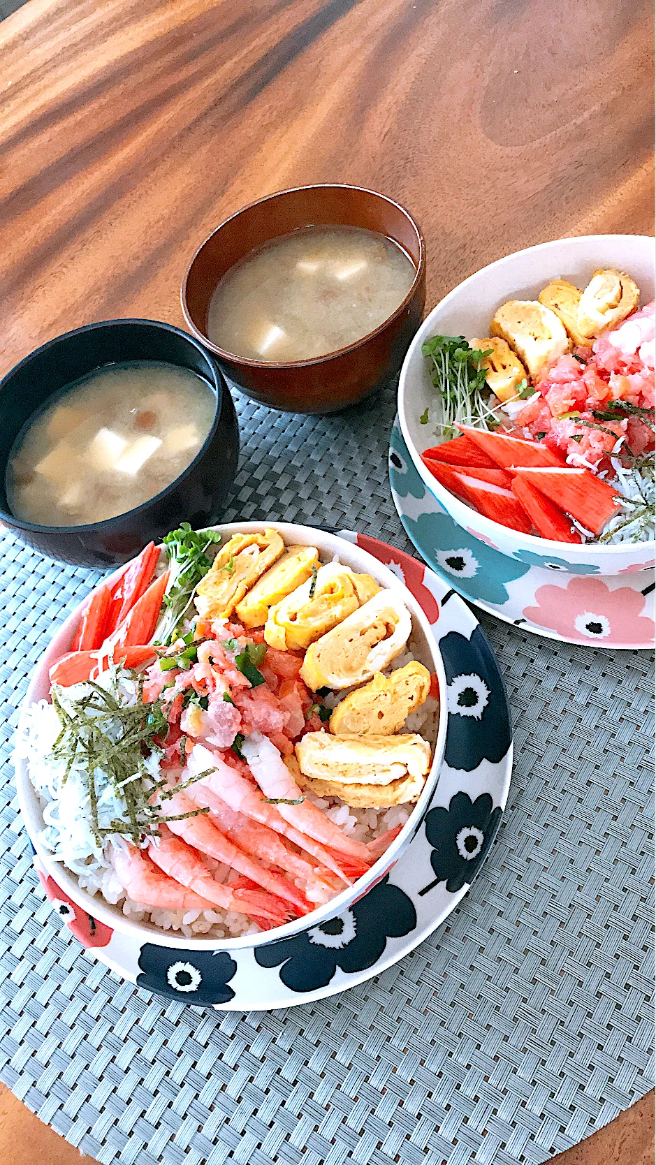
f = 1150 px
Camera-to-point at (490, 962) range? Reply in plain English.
Relative to the camera, the point at (490, 962) sits at a depth of 43.3 cm.
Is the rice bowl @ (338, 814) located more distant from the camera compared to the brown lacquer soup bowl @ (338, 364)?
Nope.
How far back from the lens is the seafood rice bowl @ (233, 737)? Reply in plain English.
The z-distance from the camera to the seafood rice bowl @ (233, 737) is 43.4 cm.
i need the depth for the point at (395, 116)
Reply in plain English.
The point at (395, 116) appears at a camera distance of 61.7 cm.
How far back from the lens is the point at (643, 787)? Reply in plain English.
The point at (643, 787) lies at roughly 44.9 cm from the camera.
